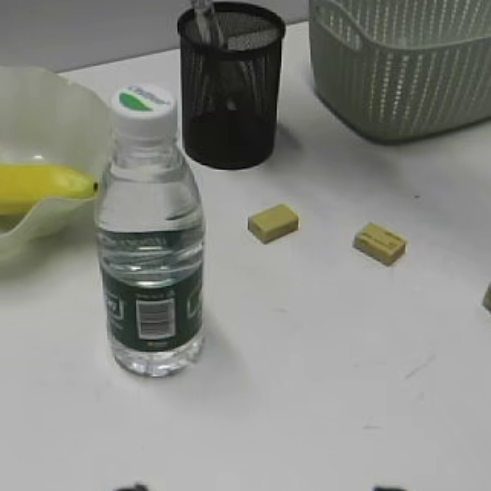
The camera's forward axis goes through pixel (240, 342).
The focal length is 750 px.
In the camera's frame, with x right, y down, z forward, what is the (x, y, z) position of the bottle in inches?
(-1.7, -2.5, 14.2)

